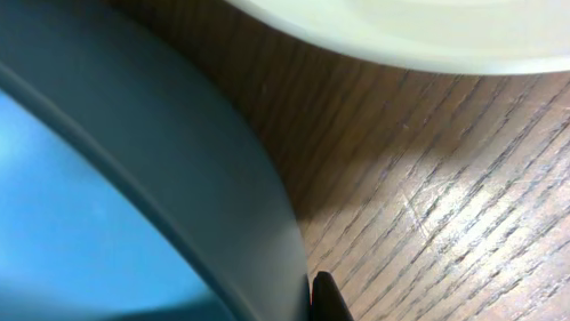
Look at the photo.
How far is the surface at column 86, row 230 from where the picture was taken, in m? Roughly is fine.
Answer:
0.13 m
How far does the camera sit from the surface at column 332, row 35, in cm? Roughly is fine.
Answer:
9 cm
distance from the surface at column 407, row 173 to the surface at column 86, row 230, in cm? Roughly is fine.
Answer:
11 cm
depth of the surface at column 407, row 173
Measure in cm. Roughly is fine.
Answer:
10 cm
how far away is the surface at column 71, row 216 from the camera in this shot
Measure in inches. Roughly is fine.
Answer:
5 in
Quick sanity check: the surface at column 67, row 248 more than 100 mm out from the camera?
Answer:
yes
